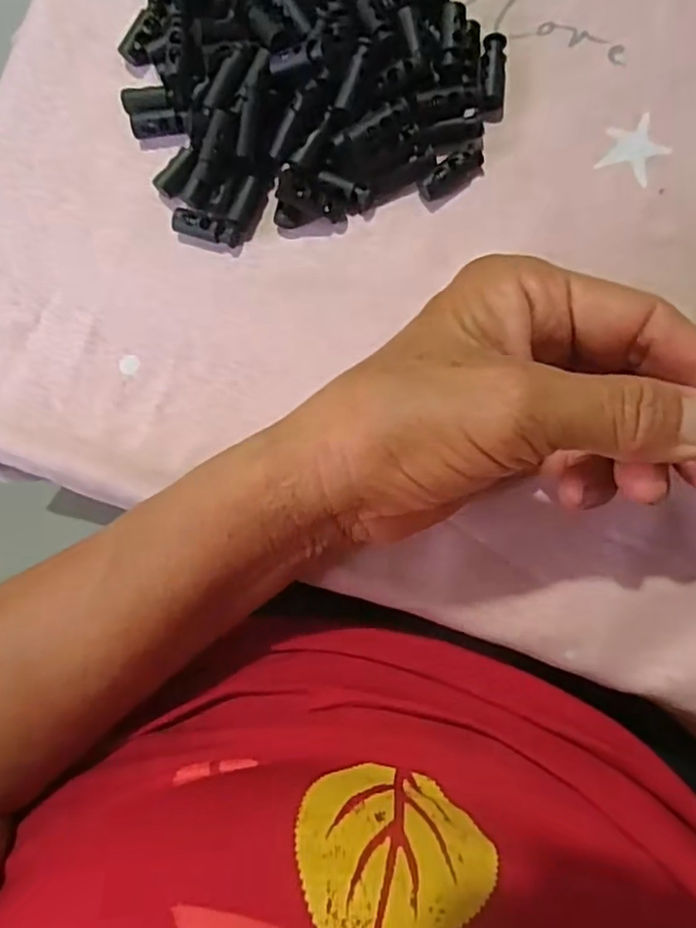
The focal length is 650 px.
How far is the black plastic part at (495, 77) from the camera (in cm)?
23.9
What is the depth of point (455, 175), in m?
0.234
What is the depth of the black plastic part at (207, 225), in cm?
24.5
